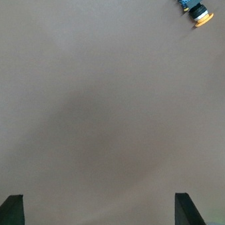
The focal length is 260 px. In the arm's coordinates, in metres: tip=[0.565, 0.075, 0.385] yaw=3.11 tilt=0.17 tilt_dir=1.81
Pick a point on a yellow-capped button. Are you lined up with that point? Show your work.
Yellow-capped button: at (194, 5)
Spot straight below the gripper: (99, 81)
Gap right in the image ≈ 0.180 m
Gap up in the image ≈ 0.147 m
Image right, in the arm's axes = (cos(yaw), sin(yaw)) = (cos(3.11), sin(3.11)) = (-1.000, 0.032)
Image up, in the arm's axes = (-sin(yaw), cos(yaw)) = (-0.032, -1.000)
Move = gap right × image right + gap up × image up = 0.180 × (-1.000, 0.032) + 0.147 × (-0.032, -1.000) = (-0.185, -0.141) m
New position = tip + move = (0.565, 0.075) + (-0.185, -0.141) = (0.380, -0.066) m
Distance to move = √((-0.185)² + (-0.141)²) = 0.233 m
Lined up (within 0.02 m)? 0.233 ≥ 0.02, so no
